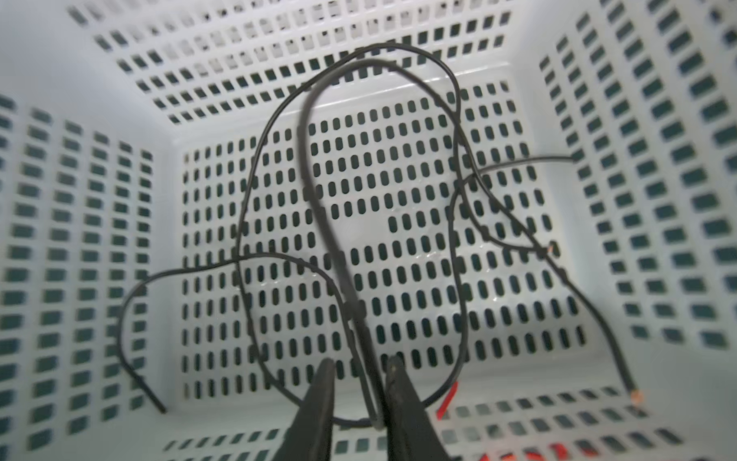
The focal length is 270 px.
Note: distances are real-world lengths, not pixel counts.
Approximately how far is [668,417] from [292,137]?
259 mm

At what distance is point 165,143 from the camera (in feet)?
0.66

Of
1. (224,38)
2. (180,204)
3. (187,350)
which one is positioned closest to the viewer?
(224,38)

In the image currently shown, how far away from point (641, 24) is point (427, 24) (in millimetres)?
101

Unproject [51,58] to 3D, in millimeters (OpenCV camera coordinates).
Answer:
(-171, -86, 137)

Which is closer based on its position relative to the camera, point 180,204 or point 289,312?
point 289,312

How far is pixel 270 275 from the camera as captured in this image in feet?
0.62

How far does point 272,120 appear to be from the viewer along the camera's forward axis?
203mm

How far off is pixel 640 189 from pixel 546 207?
0.04 meters

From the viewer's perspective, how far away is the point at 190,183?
0.677 ft

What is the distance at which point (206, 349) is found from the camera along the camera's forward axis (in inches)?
7.16

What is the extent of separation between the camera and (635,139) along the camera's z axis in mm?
139

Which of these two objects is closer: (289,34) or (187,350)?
(289,34)

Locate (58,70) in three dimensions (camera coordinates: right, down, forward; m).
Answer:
(-0.171, -0.082, 0.140)

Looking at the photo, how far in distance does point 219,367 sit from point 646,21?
28.8 centimetres

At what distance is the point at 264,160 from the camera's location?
20.7 cm

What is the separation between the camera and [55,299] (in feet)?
0.44
